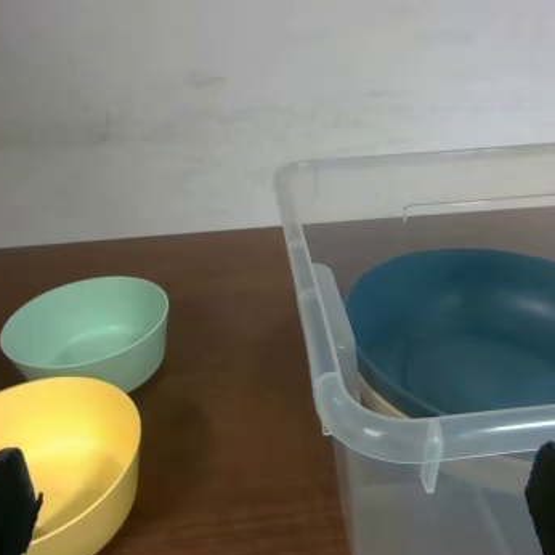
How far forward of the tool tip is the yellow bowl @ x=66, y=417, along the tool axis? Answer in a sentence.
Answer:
The yellow bowl @ x=66, y=417 is 179 millimetres ahead.
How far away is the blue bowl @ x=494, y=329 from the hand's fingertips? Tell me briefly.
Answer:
approx 322 millimetres
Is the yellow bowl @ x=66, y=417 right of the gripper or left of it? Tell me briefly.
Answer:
Left, that's it.
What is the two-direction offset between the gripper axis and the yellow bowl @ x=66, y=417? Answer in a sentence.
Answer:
You'd move 135 millimetres to the left and 138 millimetres down.
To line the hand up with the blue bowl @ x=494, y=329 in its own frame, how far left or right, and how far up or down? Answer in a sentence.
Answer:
The in-plane displacement from the gripper axis to the blue bowl @ x=494, y=329 amounts to 151 millimetres to the right and 120 millimetres down.
